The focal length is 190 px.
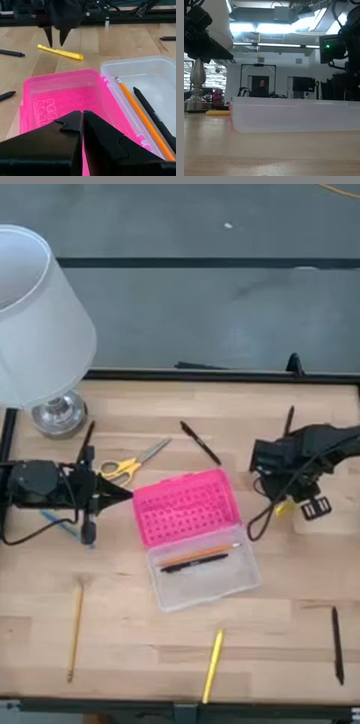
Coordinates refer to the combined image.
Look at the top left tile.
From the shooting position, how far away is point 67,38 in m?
0.529

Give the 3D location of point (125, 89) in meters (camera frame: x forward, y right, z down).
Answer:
(0.347, 0.063, 0.003)

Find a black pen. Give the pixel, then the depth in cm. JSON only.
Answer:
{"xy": [160, 122], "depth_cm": 28.9}

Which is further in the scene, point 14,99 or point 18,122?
point 14,99

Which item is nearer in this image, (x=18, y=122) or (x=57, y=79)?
(x=18, y=122)

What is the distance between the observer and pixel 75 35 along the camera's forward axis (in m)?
0.549

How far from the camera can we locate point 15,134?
268mm

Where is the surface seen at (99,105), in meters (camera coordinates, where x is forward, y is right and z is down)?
(0.319, 0.018, 0.028)

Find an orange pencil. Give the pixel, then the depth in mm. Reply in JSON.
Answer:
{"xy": [145, 120], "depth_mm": 293}

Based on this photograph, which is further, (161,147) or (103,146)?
(161,147)

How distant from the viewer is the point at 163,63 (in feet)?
1.227

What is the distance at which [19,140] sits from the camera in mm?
55

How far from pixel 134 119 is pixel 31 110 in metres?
0.156

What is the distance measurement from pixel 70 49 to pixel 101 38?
0.335 feet

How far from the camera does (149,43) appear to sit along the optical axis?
1.666ft

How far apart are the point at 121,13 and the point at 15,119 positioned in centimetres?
49.5

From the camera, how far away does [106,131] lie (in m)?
0.080

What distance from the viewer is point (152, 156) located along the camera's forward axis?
6.5 cm

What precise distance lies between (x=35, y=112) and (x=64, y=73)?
88 millimetres
